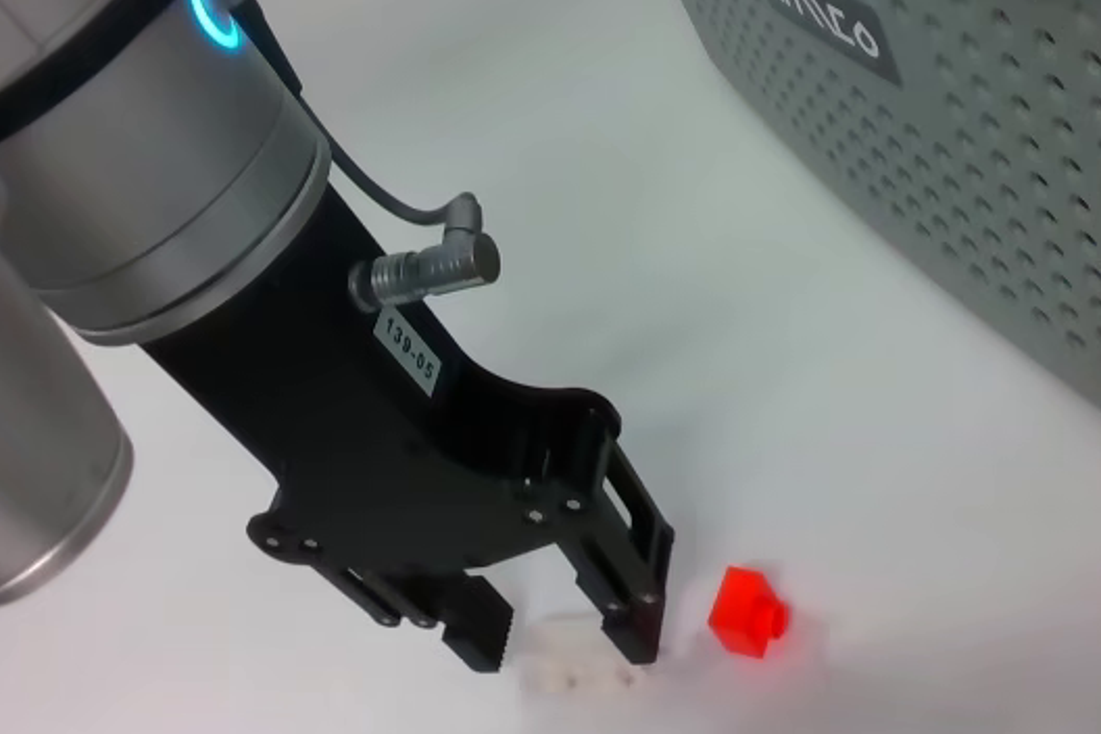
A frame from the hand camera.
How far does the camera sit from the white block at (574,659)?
32.3 centimeters

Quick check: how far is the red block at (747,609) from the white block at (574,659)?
5.2 centimeters

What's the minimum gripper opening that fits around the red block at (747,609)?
1.8 centimeters

